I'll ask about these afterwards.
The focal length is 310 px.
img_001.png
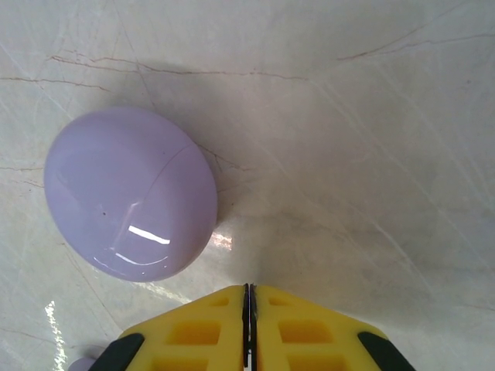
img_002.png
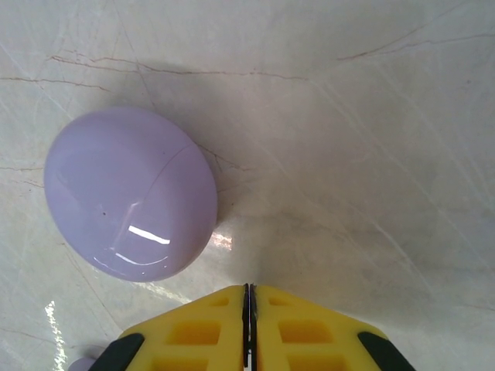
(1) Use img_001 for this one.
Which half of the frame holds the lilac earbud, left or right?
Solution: left
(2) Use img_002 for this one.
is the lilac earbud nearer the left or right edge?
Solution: left
